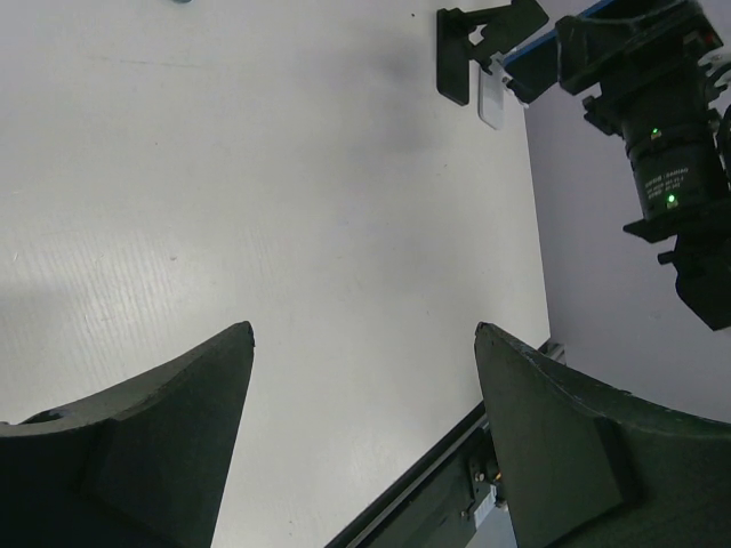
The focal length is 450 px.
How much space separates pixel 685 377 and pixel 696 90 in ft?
2.053

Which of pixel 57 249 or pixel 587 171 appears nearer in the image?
pixel 57 249

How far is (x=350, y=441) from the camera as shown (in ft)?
1.511

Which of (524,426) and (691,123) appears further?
(691,123)

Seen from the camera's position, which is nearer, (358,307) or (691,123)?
(691,123)

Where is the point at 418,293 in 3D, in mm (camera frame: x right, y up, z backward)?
(62, -16, -548)

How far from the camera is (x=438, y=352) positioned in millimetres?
578

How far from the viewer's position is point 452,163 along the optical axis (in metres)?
0.609

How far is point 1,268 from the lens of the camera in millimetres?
256

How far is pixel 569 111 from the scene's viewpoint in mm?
787

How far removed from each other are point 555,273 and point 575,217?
0.116 m

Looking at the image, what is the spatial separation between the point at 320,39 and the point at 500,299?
45.8cm

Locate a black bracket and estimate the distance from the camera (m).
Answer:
(468, 50), 0.621 m

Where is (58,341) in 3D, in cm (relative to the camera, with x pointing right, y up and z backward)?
(-19.3, -3.8, -27.6)

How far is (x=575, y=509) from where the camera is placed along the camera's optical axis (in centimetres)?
7.8

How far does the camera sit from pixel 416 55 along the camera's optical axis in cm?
55.4

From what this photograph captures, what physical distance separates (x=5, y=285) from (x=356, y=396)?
1.027ft

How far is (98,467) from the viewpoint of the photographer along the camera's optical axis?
2.58 inches
